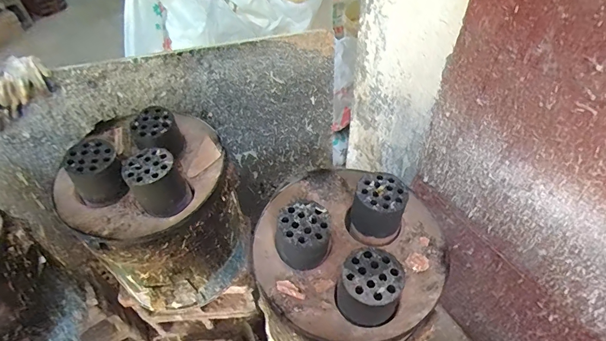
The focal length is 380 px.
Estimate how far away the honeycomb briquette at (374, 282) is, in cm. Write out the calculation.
Endpoints: (370, 247), (370, 327)
Real span ≈ 13.4 cm
Apparent span = 327 − 247 = 80 px
Depth = focal length × real span / apparent span = 380 × 13.4 / 80 = 63.6 cm
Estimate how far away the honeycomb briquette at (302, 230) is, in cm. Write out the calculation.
Endpoints: (302, 199), (302, 270)
Real span ≈ 13.4 cm
Apparent span = 270 − 199 = 71 px
Depth = focal length × real span / apparent span = 380 × 13.4 / 71 = 71.7 cm
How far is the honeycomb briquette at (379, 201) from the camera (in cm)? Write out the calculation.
Endpoints: (378, 172), (378, 238)
Real span ≈ 12.9 cm
Apparent span = 238 − 172 = 66 px
Depth = focal length × real span / apparent span = 380 × 12.9 / 66 = 74.3 cm
